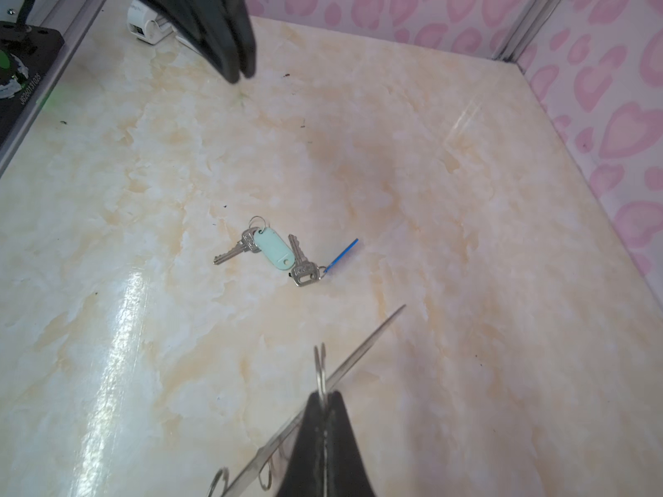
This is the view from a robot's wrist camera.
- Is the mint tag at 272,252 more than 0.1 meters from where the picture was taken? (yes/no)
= yes
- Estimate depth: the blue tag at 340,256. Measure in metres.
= 0.282
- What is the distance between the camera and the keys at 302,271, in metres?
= 0.267
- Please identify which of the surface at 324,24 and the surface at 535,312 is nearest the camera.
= surface at 535,312
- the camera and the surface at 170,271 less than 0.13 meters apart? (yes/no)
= no
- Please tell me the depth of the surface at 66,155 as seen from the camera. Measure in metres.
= 0.272
